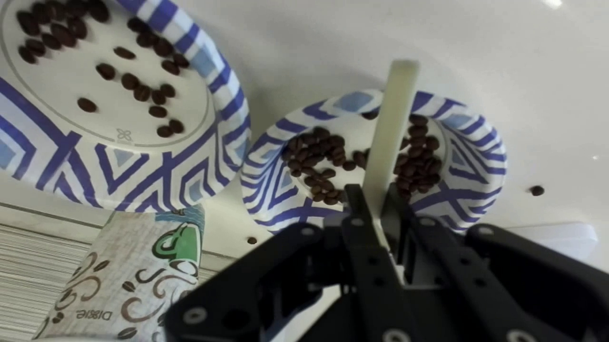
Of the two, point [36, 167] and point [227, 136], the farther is point [36, 167].
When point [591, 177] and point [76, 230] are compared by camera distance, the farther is point [76, 230].
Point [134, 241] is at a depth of 200 millimeters.
